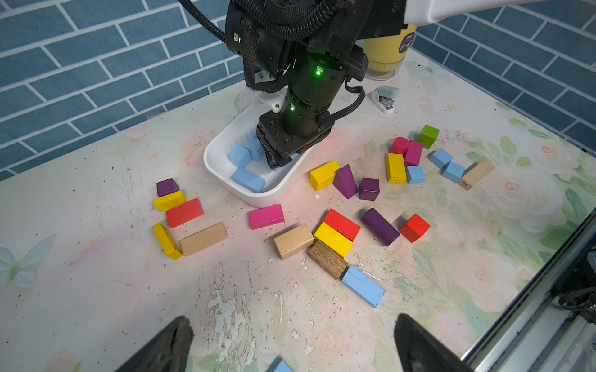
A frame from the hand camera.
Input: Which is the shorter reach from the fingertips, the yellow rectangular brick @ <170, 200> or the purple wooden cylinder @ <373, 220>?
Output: The purple wooden cylinder
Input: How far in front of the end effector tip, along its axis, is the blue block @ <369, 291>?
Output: Approximately 15.6 cm
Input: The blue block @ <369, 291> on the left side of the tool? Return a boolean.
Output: False
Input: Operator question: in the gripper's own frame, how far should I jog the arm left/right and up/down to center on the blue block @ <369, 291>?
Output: 11.6 cm to the right, then 16.5 cm down
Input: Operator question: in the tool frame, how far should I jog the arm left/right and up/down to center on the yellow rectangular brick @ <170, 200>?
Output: 21.8 cm to the left, then 8.5 cm down
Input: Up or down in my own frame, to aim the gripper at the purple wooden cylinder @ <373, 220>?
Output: Down
